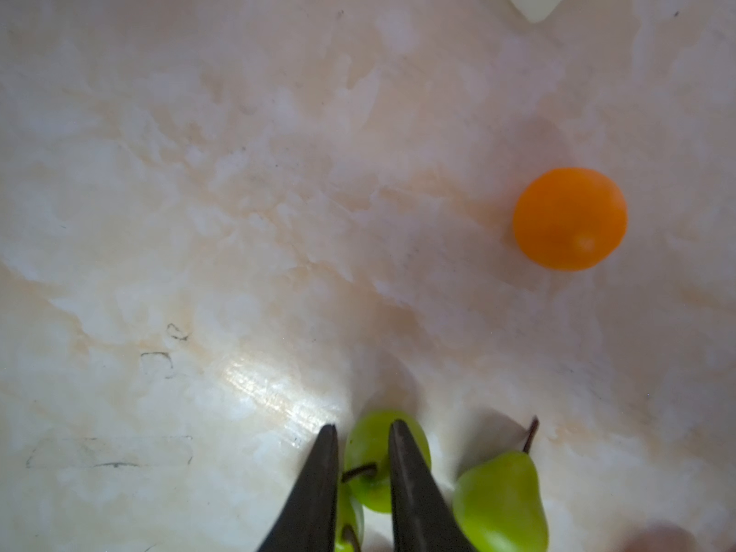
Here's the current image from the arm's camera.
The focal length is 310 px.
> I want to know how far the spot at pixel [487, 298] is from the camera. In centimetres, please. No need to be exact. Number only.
13
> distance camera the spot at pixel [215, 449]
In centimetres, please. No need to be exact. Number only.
13
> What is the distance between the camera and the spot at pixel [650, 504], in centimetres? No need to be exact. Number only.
14
